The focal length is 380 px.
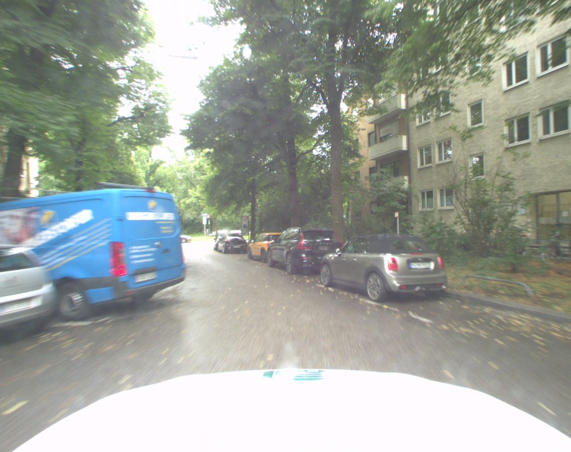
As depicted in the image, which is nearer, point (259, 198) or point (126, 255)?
point (126, 255)

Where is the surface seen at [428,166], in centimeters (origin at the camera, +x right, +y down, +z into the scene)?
(913, -375, 2398)

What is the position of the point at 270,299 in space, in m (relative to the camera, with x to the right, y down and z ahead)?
(-0.33, 1.60, 8.30)

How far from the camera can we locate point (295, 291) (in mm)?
9384

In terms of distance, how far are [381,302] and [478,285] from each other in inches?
99.7

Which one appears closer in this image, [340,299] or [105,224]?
[105,224]

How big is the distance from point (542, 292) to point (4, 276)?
9.31m

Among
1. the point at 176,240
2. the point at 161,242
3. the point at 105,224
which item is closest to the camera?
the point at 105,224

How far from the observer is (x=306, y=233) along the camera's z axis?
12.8 metres

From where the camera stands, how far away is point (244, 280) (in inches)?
448

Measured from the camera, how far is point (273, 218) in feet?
94.6

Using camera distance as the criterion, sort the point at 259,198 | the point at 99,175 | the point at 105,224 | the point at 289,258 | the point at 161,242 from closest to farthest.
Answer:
the point at 105,224 → the point at 161,242 → the point at 289,258 → the point at 99,175 → the point at 259,198

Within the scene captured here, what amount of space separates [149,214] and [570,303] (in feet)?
25.3

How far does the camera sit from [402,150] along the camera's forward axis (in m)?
25.9

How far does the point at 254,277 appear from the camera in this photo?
12.1 m

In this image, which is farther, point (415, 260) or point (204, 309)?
point (415, 260)

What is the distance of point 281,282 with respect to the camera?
434 inches

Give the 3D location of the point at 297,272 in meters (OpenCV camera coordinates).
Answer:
(0.42, 1.61, 13.39)

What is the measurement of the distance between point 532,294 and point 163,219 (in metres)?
7.40

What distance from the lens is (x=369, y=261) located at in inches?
329

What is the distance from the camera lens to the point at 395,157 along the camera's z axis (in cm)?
2748

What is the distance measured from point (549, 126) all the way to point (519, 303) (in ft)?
44.6

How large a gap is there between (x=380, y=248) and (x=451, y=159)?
16.3 m
